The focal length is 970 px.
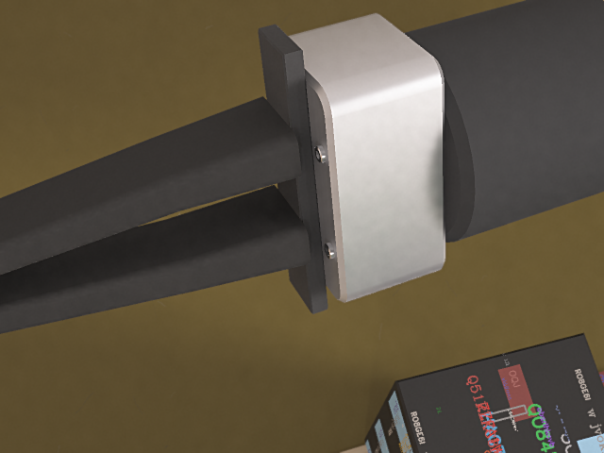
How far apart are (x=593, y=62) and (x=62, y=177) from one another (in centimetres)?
15.7

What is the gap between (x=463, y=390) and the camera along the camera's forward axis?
1.040ft

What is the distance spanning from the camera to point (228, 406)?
44.9 cm

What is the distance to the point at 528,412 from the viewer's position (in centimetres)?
31.5

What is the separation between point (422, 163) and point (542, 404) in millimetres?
94

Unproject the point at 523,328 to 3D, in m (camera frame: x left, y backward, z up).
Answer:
(-0.105, -0.464, -0.049)

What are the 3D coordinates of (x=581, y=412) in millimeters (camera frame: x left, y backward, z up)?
(-91, -315, -60)

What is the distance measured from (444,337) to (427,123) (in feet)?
0.683

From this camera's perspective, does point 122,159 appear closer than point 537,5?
Yes

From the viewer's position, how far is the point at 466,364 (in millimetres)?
320

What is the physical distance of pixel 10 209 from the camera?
0.266 metres

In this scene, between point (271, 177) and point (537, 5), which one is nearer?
point (271, 177)

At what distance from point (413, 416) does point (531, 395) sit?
1.55 inches

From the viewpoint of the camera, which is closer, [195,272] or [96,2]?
[195,272]

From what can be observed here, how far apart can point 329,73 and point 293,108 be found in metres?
0.014

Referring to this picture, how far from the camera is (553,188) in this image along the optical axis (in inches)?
11.51

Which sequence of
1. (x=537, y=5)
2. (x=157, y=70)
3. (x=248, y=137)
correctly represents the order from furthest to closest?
(x=157, y=70) > (x=537, y=5) > (x=248, y=137)

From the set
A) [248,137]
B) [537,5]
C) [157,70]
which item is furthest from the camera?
[157,70]

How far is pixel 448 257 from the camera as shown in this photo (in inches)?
18.73

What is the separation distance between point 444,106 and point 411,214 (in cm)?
3.4

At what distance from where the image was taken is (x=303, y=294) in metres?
0.315

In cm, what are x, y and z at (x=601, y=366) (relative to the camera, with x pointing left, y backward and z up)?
(-14.1, -45.8, -6.6)

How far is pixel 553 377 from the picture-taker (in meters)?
0.319
